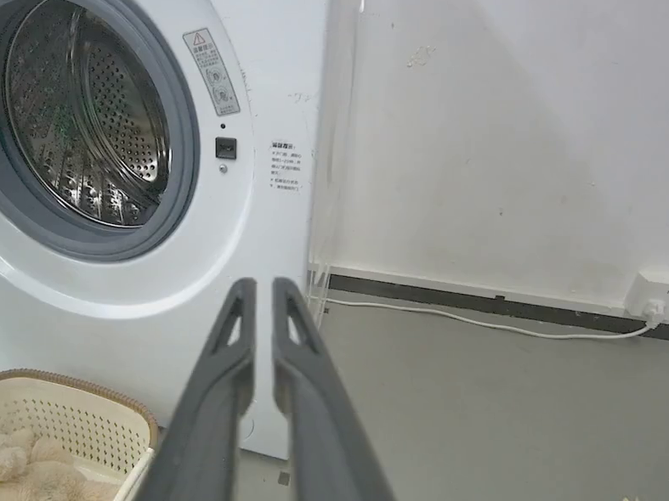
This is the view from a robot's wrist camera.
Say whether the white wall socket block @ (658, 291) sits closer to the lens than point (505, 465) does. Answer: no
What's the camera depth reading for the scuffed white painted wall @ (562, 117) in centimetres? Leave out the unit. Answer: 87.1
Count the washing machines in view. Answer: One
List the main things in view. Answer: A white front-loading washing machine, a cream basket with fluffy items in it, a white cable plugged into a socket, a white wall and a grey floor are in view.
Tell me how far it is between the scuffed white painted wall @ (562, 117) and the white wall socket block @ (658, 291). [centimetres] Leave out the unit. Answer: 42.1
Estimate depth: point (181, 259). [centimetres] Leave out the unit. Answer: 48.9
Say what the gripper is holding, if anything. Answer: Nothing
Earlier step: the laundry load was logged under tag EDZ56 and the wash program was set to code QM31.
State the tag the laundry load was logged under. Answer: The laundry load was logged under tag EDZ56.
